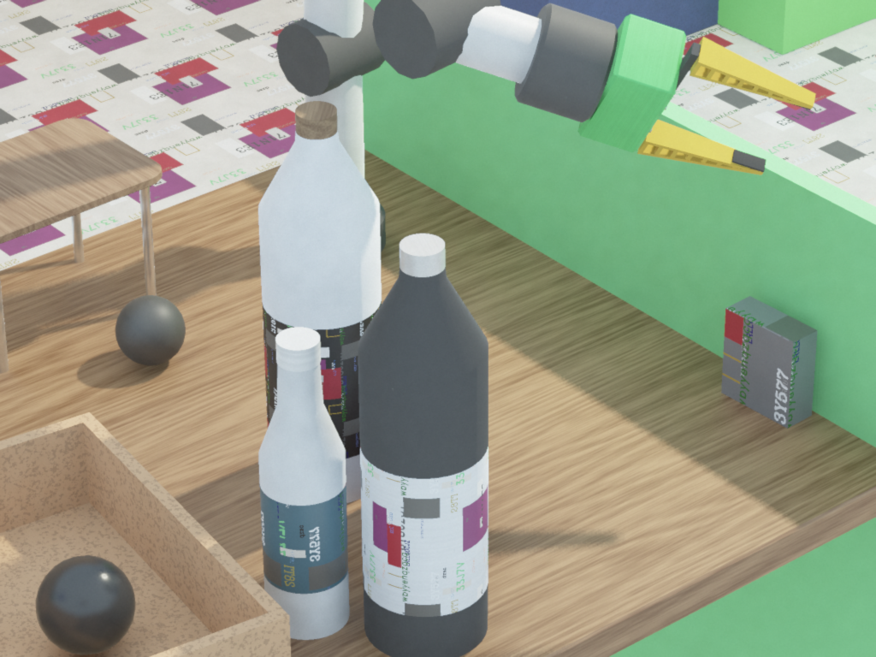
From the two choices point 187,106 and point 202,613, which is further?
point 187,106

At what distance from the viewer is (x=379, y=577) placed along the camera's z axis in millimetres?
2093

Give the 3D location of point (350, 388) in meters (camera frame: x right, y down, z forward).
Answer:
(-0.065, 0.044, 2.233)

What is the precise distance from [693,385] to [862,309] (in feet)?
0.590

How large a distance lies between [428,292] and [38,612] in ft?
1.197

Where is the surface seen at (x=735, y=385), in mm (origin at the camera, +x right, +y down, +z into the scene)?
(235, 45, 2395)

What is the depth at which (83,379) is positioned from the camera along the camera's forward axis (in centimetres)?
243.6

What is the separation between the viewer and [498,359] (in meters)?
2.458

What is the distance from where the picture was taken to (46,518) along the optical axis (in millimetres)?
2263

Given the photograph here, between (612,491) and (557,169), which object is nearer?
(612,491)

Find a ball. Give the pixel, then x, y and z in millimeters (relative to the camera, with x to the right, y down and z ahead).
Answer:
[150,330], at (-230, 2, 2417)

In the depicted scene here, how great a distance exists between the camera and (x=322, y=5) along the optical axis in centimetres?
247.2

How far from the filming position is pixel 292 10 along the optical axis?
4437mm

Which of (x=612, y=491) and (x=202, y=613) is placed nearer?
(x=202, y=613)

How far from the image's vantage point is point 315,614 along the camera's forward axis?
2.128 meters

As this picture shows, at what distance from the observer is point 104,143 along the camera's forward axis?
250.5 centimetres

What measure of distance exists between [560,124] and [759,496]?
404 mm

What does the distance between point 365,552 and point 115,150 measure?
54.0 centimetres
